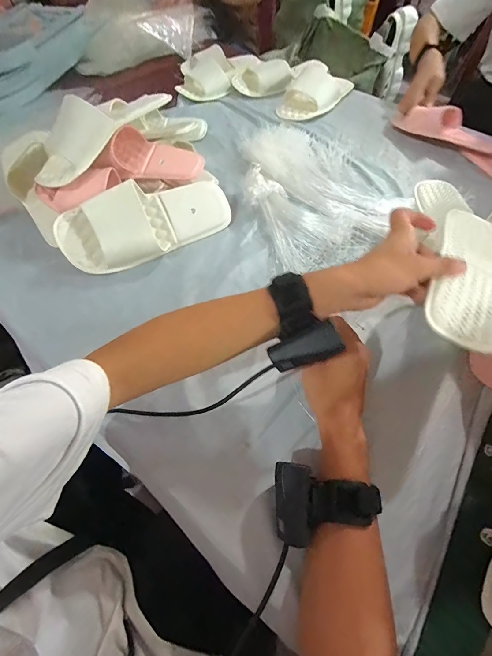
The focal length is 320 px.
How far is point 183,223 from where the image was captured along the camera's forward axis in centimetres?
52.8

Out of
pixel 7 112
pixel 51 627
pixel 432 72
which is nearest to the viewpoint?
pixel 51 627

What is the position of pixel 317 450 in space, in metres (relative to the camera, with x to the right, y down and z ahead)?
(0.080, 0.138, 0.356)

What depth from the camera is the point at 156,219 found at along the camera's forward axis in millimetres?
510

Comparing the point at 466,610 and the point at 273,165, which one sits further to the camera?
the point at 273,165

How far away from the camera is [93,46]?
2.751ft

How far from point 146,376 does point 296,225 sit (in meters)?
0.376

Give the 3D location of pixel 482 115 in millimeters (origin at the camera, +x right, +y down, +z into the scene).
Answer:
(772, -693, 1034)

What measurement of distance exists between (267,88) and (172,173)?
18.42 inches

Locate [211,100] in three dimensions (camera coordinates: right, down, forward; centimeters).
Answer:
(-8.8, -58.3, 81.4)

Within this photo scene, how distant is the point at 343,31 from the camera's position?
1254mm

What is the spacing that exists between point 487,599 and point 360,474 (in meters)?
0.134

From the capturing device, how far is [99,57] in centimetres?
84.2

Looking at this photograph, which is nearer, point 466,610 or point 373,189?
point 466,610

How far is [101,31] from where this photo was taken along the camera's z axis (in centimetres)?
82.8

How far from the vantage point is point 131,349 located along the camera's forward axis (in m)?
0.296

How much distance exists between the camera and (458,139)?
65.8cm

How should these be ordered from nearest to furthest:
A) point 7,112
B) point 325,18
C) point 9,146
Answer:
point 9,146
point 7,112
point 325,18

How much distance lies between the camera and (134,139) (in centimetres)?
55.8

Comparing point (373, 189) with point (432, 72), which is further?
point (432, 72)

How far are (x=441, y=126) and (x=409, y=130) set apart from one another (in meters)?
0.061

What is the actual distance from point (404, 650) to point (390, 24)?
4.850ft

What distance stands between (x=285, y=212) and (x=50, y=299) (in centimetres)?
41.7
